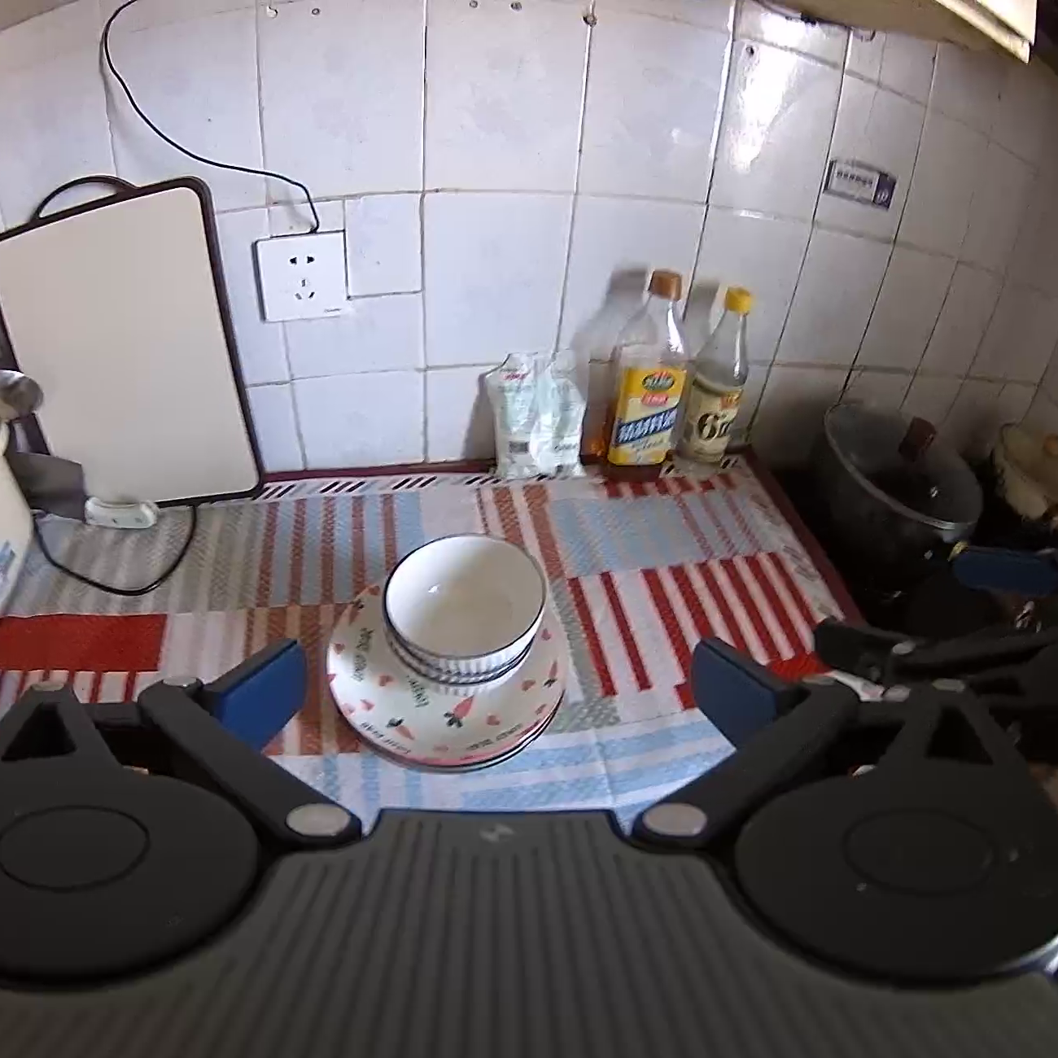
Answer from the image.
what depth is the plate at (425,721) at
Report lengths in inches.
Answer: 18.7
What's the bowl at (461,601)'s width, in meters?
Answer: 0.119
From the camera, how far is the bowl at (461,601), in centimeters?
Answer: 48.0
